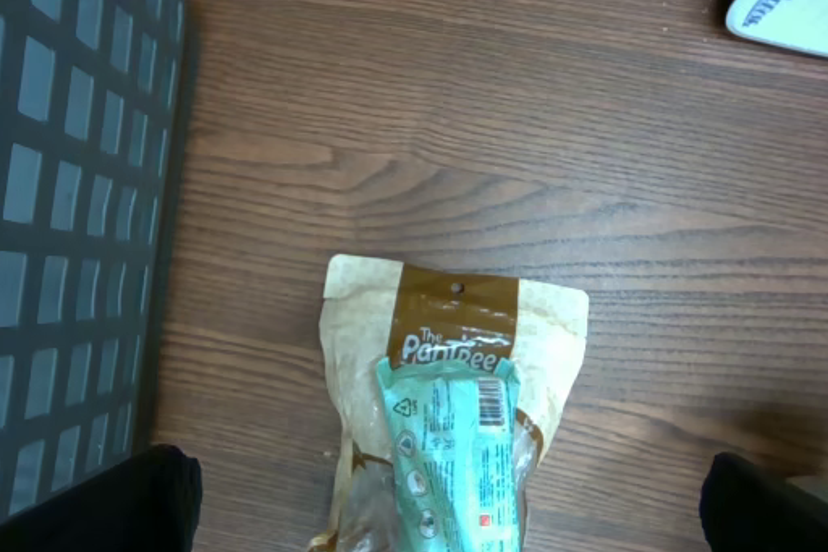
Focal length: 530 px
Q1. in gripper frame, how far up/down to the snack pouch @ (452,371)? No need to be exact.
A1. The gripper should go 88mm down.

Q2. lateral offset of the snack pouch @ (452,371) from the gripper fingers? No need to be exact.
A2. Estimate: 4mm to the right.

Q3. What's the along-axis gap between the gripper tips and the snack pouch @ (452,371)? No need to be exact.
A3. 159mm.

